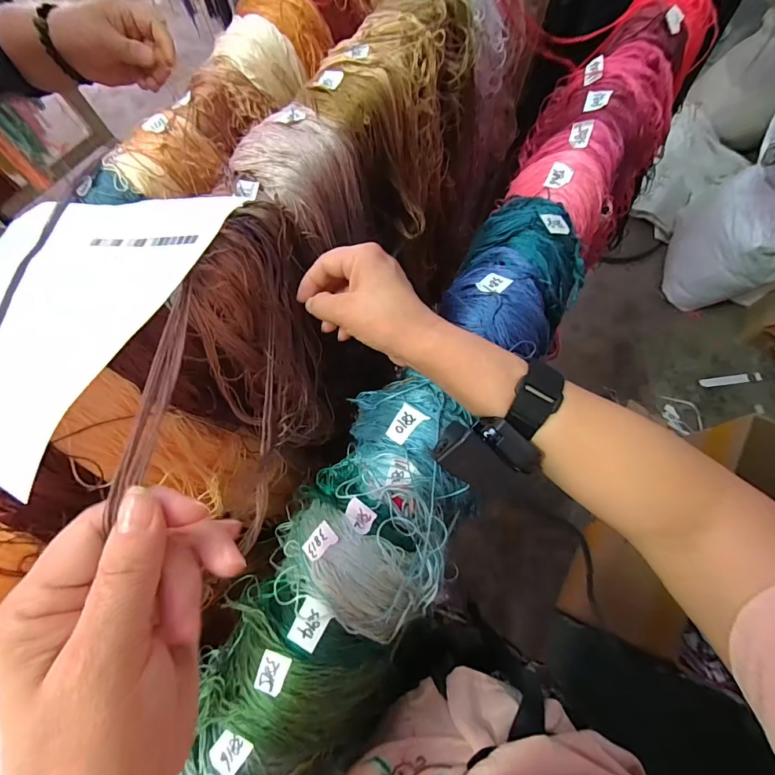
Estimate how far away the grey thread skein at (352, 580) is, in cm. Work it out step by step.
Endpoints: (280, 538), (434, 599)
Actual size ≈ 11.9 cm
Size in pixels = √((434 − 280)² + (599 − 538)²) = 166 px
Focal length ≈ 400 px
Depth = focal length × actual size / size in pixels = 400 × 11.9 / 166 = 28.7 cm
